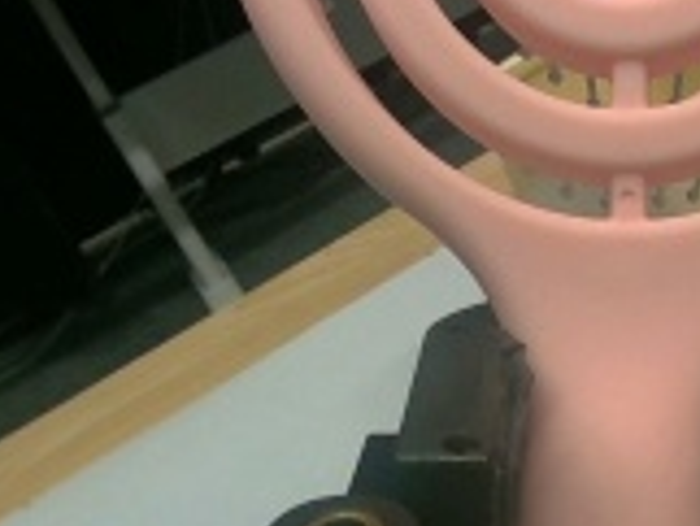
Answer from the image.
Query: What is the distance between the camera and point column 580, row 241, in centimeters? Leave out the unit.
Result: 8.8
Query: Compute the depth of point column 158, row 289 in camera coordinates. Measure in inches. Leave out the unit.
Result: 76.6
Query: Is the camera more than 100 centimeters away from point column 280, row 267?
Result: Yes.
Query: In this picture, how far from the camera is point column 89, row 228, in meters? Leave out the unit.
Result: 1.775
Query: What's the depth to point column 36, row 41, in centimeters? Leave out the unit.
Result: 161.3
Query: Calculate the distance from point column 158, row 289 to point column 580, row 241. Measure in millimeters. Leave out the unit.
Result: 1898
